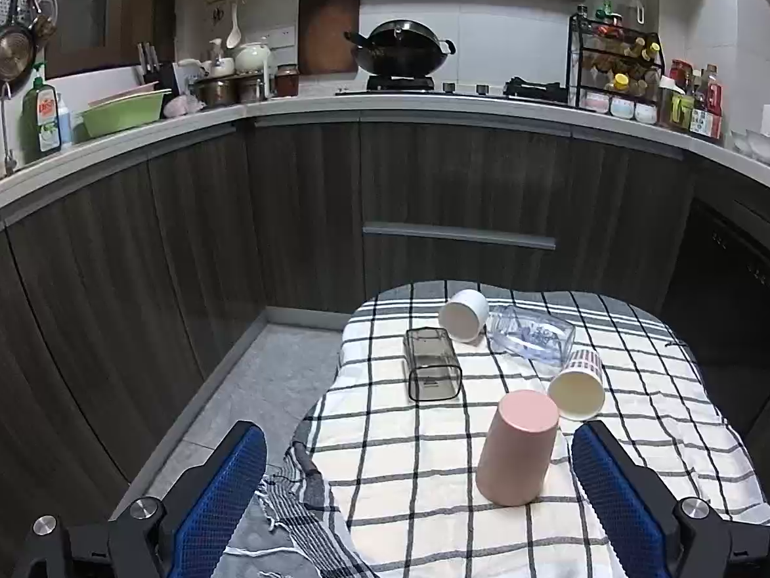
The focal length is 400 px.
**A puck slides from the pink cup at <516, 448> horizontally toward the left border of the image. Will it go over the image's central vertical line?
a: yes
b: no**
a

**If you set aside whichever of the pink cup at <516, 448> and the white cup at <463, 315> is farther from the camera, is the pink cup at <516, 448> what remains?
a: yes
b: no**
a

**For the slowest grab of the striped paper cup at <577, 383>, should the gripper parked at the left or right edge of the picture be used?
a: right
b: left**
b

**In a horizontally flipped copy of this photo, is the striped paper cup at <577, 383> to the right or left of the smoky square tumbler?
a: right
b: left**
b

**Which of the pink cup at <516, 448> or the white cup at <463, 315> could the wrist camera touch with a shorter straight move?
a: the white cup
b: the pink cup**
b

